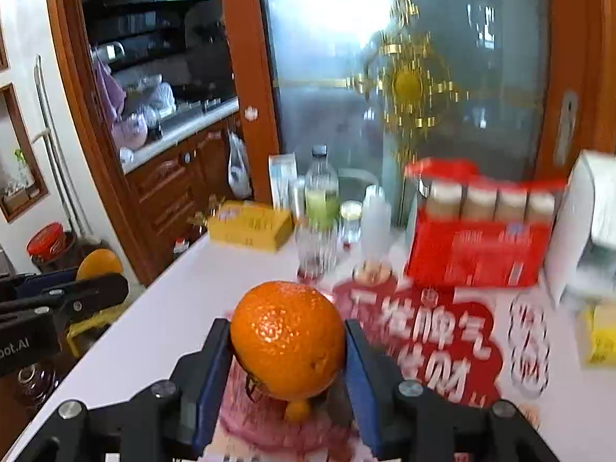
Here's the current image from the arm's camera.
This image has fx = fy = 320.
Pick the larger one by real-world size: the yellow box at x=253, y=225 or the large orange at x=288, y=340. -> yellow box
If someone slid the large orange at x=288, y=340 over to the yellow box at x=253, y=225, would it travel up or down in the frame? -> up
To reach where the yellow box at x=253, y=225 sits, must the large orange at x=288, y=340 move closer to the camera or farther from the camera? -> farther
